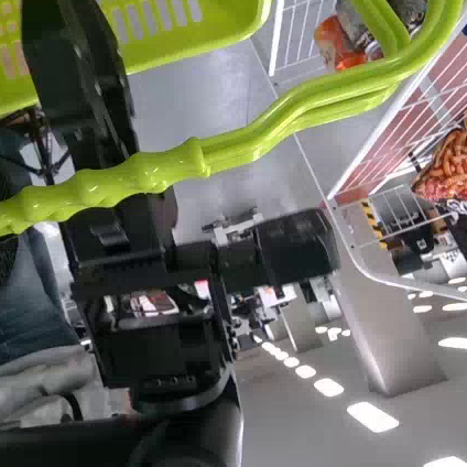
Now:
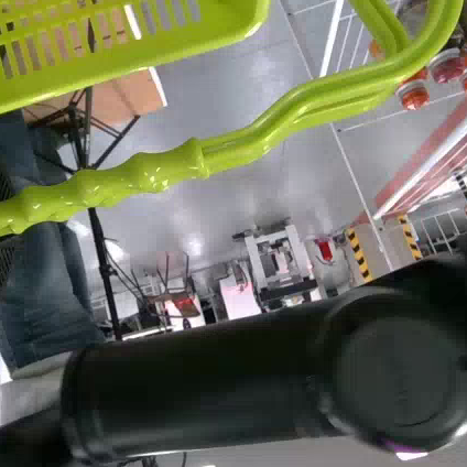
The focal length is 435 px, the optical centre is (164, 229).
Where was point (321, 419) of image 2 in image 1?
moved
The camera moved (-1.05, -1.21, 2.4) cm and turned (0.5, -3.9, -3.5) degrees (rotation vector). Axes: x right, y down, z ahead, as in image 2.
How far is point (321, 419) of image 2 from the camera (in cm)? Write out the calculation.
In image 1: it moved, so can't triangulate
Depth by eye ≈ 21.2 cm
